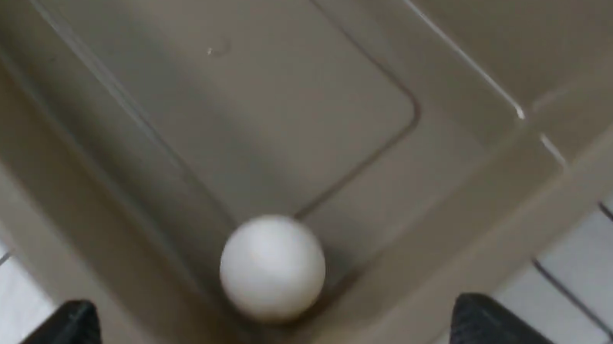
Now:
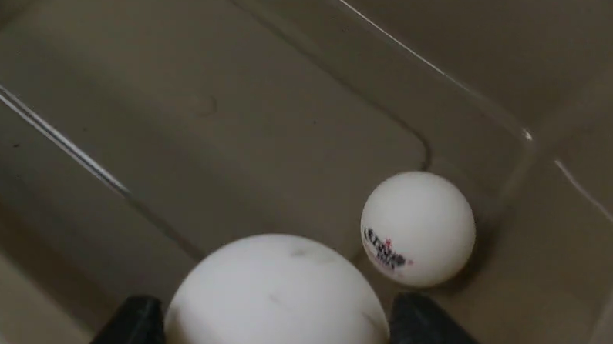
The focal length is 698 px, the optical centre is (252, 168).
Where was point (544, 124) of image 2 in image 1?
[546, 102]
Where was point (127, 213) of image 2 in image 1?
[134, 124]
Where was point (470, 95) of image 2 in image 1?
[481, 63]
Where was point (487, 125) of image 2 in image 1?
[490, 96]
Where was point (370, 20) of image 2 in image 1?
out of view
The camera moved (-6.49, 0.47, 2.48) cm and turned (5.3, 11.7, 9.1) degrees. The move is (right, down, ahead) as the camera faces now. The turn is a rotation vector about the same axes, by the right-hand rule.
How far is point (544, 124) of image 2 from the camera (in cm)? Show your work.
In image 1: (546, 102)
Lens distortion: small
Without the rotation = (546, 102) rotated by (-5.3, -11.7, -9.1) degrees = (381, 137)
Disparity in x = 381 - 544 = -163 px
Pixels from centre = 381 - 252 = 129 px
Depth = (focal length * move right - pixels from centre * move ahead) / disparity = (698 * (-6.49) - 129 * 2.48) / (-163) = (-4530.02 - 319.92) / (-163) = -4849.94 / (-163) = 29.8 cm
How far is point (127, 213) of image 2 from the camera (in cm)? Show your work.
In image 1: (134, 124)
Lens distortion: small
Without the rotation = (134, 124) rotated by (-5.3, -11.7, -9.1) degrees = (-20, 220)
Disparity in x = -20 - 127 = -147 px
Pixels from centre = -20 - 252 = -272 px
Depth = (focal length * move right - pixels from centre * move ahead) / disparity = (698 * (-6.49) - (-272) * 2.48) / (-147) = (-4530.02 - (-674.56)) / (-147) = -3855.46 / (-147) = 26.2 cm
